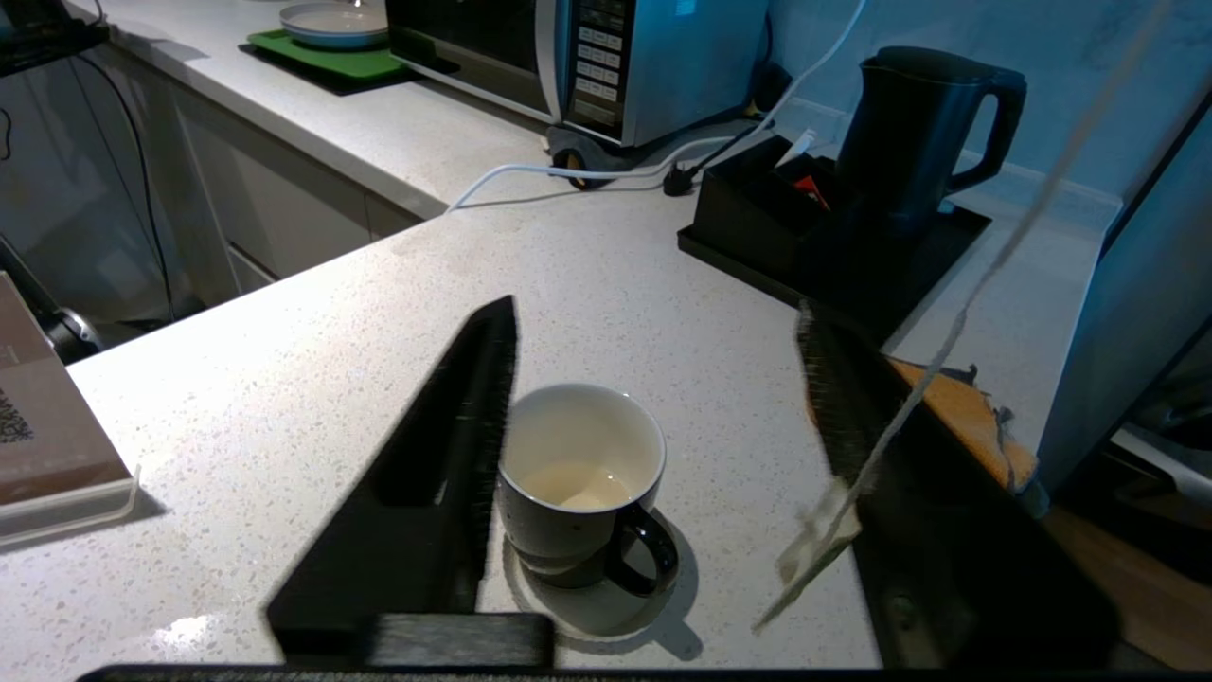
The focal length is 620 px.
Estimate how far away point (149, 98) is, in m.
1.27
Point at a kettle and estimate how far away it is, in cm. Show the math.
Location: (928, 86)
Edge pixels: (903, 234), (950, 53)
Span in the image = √((950 − 903)² + (234 − 53)²) = 187 px
Real span ≈ 19.9 cm
Distance from the camera = focal length × real span ÷ span in the image = 620 × 19.9 ÷ 187 = 66.0 cm
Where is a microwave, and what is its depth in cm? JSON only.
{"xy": [620, 69], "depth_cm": 74.0}
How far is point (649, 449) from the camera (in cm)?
33.5
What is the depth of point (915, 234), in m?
0.72
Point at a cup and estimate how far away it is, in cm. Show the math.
Location: (582, 453)
Edge pixels: (571, 384), (594, 582)
Span in the image = √((594 − 571)² + (582 − 384)²) = 199 px
Real span ≈ 11.3 cm
Distance from the camera = focal length × real span ÷ span in the image = 620 × 11.3 ÷ 199 = 35.2 cm
